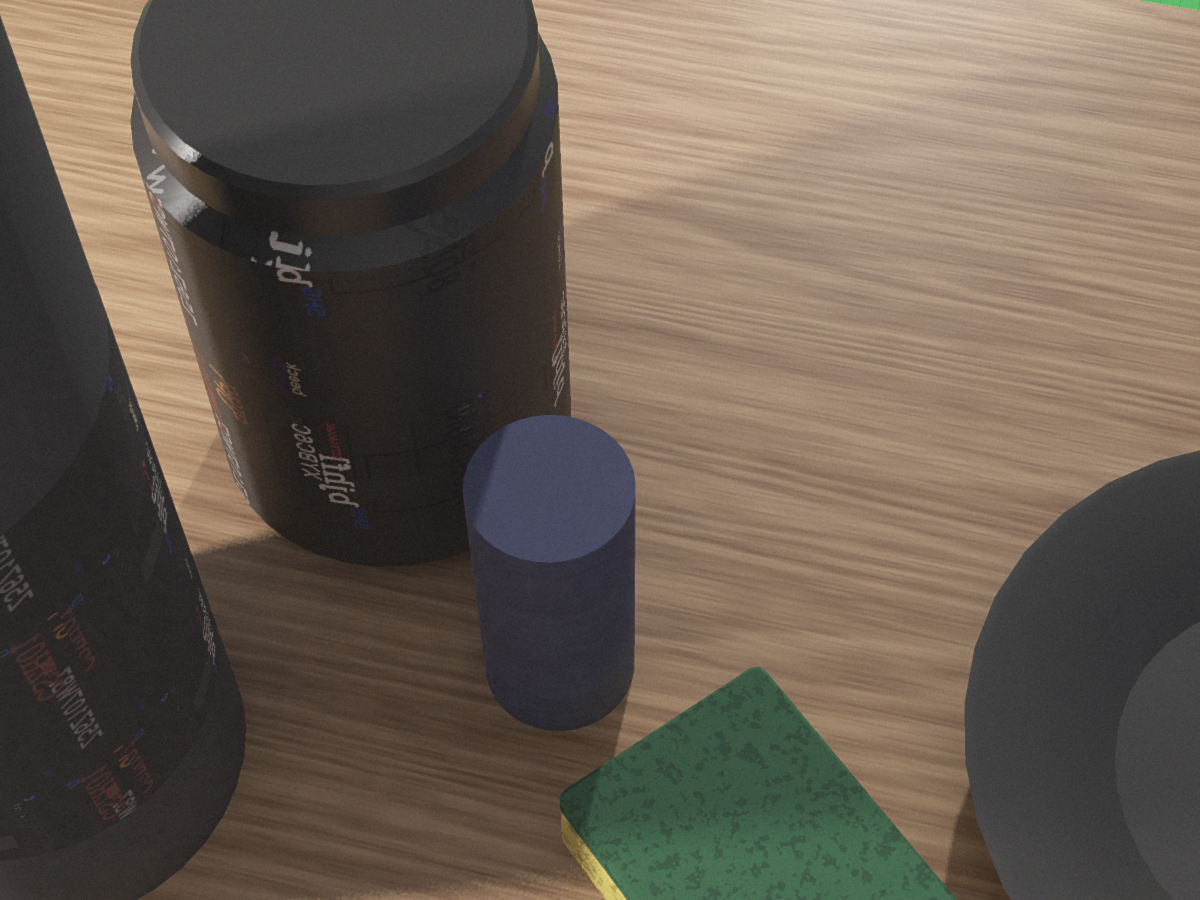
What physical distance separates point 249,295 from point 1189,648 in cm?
24.0

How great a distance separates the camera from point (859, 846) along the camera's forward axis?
0.454m

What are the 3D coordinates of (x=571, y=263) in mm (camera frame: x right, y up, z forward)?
(-8, 51, 572)

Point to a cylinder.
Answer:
[554, 569]

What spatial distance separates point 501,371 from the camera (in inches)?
18.30

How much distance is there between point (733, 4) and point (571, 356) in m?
0.137

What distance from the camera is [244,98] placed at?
41.2 centimetres

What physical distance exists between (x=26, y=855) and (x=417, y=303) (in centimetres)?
14.2

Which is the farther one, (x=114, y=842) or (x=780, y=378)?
(x=780, y=378)

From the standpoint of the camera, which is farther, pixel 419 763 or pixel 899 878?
pixel 419 763

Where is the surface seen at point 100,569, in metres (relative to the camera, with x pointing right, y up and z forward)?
(-0.091, -0.022, 0.380)

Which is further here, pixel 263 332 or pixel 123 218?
pixel 123 218

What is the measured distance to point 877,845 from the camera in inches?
17.86

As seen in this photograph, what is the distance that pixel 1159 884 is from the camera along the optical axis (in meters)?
0.470

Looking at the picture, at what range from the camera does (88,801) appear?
42.9cm

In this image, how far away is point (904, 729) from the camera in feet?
1.626

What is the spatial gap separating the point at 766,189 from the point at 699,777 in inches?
7.55

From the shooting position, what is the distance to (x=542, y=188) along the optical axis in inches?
17.13
